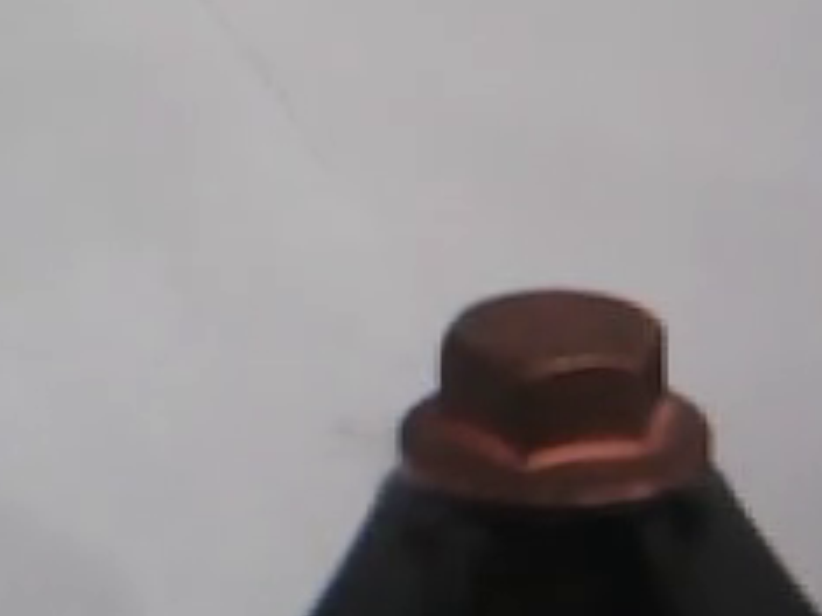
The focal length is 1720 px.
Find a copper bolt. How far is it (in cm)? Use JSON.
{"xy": [554, 411], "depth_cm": 10.5}
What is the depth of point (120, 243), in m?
0.599
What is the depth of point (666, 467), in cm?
10.7
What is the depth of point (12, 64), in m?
0.621
